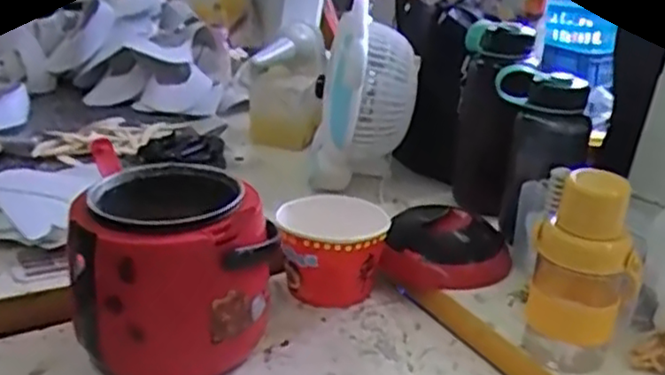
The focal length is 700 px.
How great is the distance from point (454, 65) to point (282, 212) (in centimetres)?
48.4

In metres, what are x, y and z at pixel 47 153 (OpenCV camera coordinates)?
(-0.484, -0.057, 1.196)

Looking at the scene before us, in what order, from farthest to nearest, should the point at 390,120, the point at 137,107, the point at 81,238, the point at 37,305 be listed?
1. the point at 137,107
2. the point at 390,120
3. the point at 37,305
4. the point at 81,238

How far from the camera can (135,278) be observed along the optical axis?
1.967 ft

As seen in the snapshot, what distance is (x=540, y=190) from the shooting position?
840 millimetres

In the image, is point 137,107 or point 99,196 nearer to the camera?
point 99,196

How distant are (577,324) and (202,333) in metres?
0.352

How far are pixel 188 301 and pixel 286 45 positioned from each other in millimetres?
783

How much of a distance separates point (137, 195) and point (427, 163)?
1.897ft

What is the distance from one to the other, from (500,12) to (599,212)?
72.8 centimetres

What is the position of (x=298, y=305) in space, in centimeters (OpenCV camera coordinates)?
(-3.9, 13.6, 81.4)

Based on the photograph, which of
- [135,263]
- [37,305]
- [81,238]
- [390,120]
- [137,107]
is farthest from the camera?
[137,107]

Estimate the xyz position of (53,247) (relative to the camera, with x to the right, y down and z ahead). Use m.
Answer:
(-0.328, 0.071, 0.828)

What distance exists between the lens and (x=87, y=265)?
0.675 m

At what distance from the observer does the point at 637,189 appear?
0.870m

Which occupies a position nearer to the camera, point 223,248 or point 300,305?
point 223,248

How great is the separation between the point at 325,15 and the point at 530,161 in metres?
1.308

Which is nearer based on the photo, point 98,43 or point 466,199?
point 466,199

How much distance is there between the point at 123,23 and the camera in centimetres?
165.7

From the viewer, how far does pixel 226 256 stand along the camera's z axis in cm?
62.1

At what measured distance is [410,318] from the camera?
78.6 cm

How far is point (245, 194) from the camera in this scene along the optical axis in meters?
0.690

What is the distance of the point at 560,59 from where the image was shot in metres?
2.604
